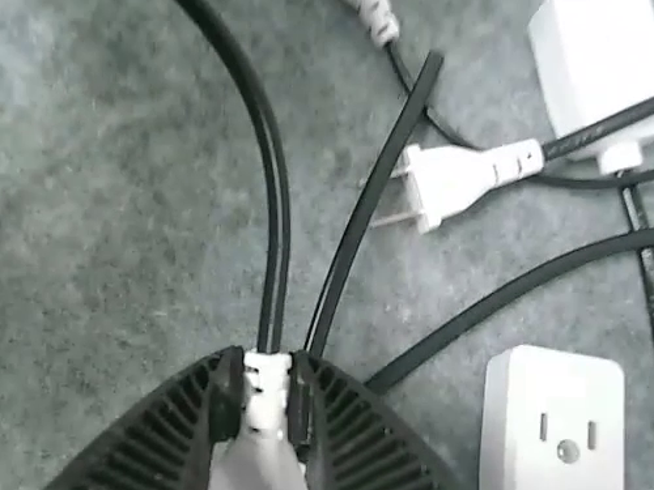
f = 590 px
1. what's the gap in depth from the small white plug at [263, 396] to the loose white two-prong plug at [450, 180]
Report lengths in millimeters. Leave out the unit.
44
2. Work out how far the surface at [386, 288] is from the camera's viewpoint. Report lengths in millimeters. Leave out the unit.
171
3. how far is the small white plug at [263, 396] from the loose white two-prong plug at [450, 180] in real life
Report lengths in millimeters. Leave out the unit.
83
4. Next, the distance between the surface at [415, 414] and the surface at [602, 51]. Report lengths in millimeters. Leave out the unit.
118
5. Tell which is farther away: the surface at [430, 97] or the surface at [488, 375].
surface at [430, 97]
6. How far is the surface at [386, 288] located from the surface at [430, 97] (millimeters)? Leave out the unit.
64
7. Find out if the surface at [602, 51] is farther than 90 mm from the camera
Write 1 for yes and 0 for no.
1
